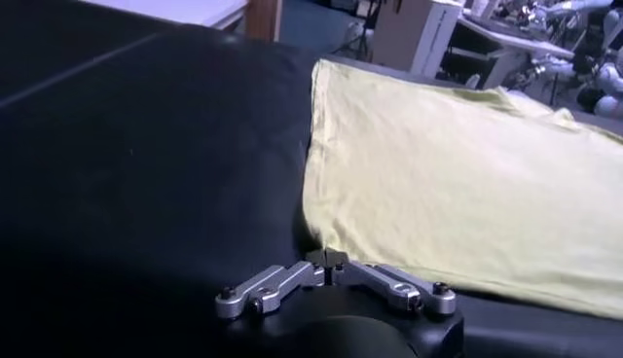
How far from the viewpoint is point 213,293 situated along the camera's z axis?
0.675ft

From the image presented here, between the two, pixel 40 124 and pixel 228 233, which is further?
pixel 40 124

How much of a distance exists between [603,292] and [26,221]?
0.452 metres

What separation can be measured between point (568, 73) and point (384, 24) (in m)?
1.329

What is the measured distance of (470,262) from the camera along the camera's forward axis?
271 mm

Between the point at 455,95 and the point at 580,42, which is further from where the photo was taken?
the point at 580,42

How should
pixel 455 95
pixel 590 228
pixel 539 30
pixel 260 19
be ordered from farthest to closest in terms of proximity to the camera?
pixel 539 30 → pixel 260 19 → pixel 455 95 → pixel 590 228

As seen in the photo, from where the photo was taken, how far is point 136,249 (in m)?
0.217

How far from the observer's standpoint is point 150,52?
1.631 feet

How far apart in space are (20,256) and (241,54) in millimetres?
459

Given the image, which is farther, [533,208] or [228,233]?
[533,208]

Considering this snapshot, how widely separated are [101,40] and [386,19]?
1.444 m

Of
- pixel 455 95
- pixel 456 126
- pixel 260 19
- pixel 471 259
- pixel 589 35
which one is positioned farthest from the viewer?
pixel 589 35

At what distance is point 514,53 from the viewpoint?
140.9 cm

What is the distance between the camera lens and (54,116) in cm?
31.4

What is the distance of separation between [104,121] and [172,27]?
0.374 m

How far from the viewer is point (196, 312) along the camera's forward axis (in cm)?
19.4

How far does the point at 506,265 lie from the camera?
276 millimetres

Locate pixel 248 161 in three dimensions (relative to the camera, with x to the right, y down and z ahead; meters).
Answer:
(-0.063, -0.019, 0.321)

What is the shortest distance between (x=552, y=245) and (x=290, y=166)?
0.270 meters

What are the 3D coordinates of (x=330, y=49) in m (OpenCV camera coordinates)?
(0.221, -1.549, 3.774)

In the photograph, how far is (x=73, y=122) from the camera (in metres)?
0.312

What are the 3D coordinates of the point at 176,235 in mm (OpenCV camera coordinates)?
(-99, 41, 233)
